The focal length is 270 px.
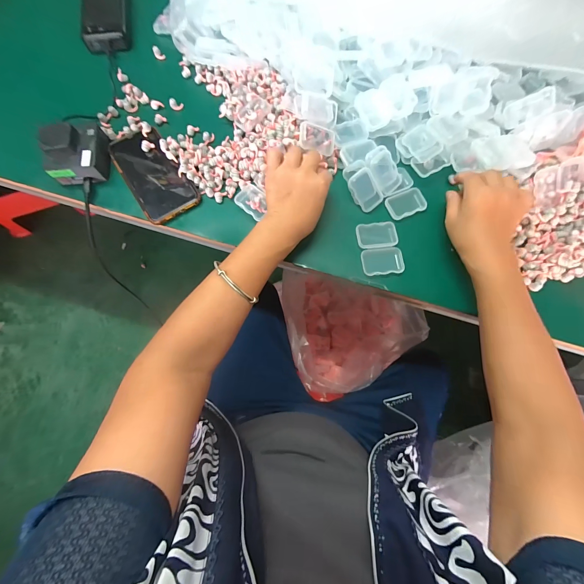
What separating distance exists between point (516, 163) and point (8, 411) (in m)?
1.652

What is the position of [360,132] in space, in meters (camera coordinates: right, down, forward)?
(0.106, -0.247, 0.424)

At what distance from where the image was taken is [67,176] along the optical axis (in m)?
0.381

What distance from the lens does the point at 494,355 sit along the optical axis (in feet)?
1.009

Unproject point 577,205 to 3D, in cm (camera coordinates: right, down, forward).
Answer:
(39.6, -12.0, 38.0)

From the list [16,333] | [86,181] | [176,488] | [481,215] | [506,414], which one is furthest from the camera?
[16,333]

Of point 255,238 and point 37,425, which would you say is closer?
point 255,238

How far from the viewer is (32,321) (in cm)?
106.7

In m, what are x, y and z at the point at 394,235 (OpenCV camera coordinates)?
(0.142, -0.078, 0.382)

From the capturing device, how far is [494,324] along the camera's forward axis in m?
0.310

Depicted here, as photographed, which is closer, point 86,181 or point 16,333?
point 86,181

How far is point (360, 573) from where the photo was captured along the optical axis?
0.631 ft

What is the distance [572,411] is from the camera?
0.264 meters

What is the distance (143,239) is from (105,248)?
0.464ft

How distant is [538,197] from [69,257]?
4.554 feet

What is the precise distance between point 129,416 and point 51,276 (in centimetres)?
116.3

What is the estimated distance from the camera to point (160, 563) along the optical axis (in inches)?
6.49

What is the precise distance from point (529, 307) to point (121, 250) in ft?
4.022

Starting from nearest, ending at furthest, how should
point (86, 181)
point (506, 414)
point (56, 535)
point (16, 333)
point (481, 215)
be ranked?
point (56, 535), point (506, 414), point (481, 215), point (86, 181), point (16, 333)

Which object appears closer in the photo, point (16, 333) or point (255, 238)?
point (255, 238)

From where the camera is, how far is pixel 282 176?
329 millimetres

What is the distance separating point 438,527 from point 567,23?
672mm

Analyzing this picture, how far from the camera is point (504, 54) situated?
41.5 centimetres
